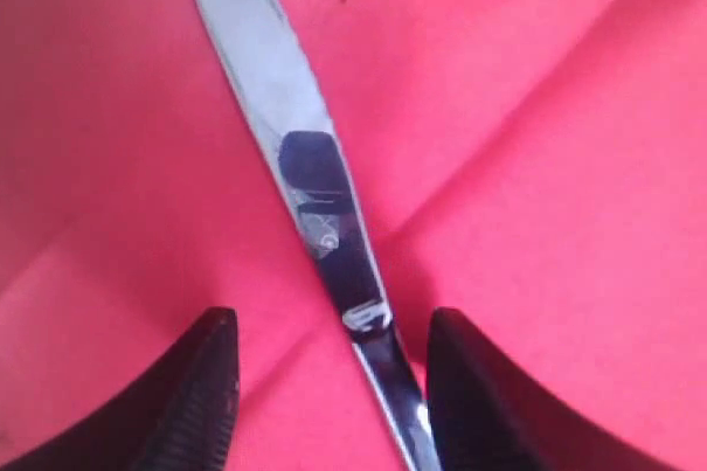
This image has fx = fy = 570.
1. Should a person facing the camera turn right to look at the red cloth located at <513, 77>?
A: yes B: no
B
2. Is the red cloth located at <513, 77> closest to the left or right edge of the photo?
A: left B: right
B
